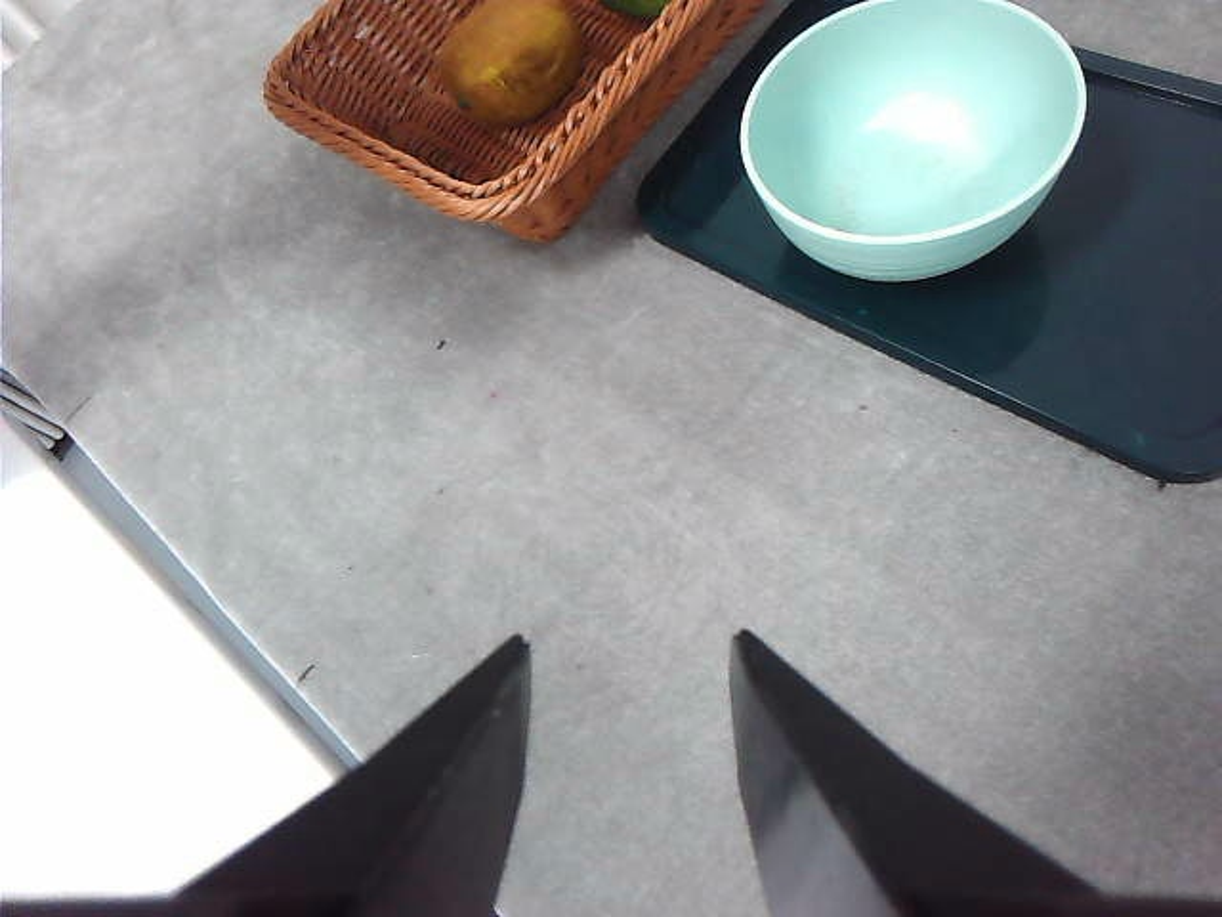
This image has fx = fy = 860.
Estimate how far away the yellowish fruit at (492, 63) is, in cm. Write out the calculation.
Physical size ~ 7.0 cm
Edges: (436, 63), (581, 63)
Size in the image = 581 - 436 = 145 px
Depth = focal length * physical size / size in the image = 860 * 7.0 / 145 = 41.5 cm
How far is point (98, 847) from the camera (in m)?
0.346
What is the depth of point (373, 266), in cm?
44.3
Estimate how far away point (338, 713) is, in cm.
34.3
